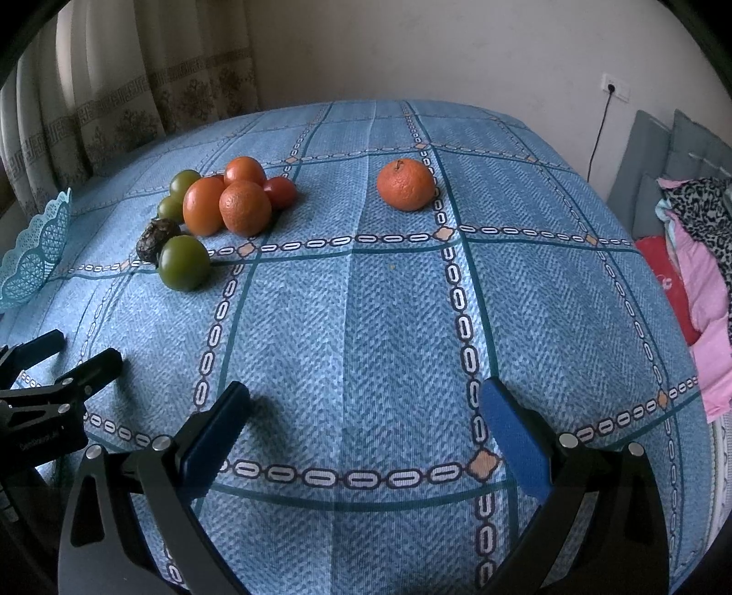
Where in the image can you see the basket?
[37, 256]

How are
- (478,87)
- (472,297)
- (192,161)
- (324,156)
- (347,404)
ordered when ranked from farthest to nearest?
(478,87) > (192,161) > (324,156) > (472,297) > (347,404)

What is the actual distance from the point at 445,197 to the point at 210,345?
0.586 feet

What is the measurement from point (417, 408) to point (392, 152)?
0.225m

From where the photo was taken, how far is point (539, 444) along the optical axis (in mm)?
62

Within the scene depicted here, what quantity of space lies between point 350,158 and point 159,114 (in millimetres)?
660

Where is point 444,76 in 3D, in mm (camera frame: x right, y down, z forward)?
(310, -861, 785)

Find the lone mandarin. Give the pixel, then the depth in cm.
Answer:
[405, 184], 16.6 cm

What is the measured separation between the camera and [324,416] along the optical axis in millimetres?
108

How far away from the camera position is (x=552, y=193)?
0.197 meters

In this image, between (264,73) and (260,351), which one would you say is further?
(264,73)

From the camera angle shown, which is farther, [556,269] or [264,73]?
[264,73]

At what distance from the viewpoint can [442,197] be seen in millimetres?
188

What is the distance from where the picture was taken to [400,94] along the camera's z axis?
0.872m

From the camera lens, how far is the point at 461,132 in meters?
0.267

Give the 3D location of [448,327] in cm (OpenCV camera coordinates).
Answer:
(4.0, 1.2, 12.8)

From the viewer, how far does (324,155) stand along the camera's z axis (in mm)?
249

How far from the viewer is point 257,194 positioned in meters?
0.162

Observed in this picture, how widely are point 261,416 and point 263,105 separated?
4.091ft

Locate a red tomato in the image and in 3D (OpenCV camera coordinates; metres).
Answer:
(280, 192), at (-0.059, -0.078, 0.185)
